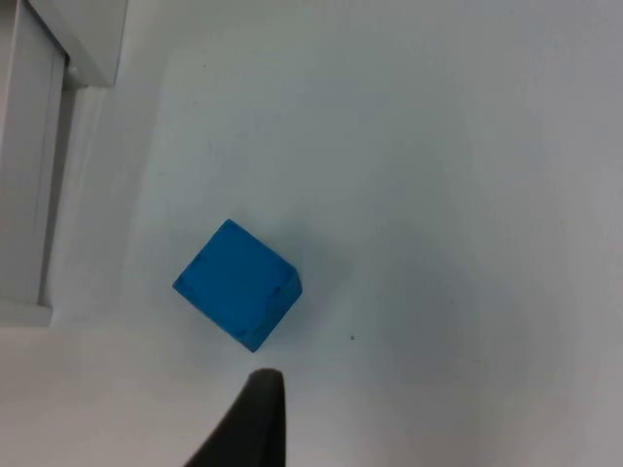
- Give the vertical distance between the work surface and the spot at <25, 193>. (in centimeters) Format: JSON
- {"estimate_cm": 4.0}
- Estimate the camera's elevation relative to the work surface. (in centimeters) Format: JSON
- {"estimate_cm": 36.1}
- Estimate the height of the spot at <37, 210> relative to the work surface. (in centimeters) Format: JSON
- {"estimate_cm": 2.1}
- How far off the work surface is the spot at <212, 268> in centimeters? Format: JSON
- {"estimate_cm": 5.5}
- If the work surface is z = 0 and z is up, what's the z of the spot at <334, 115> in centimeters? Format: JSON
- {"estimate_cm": 0.0}
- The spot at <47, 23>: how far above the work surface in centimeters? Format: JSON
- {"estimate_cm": 7.3}
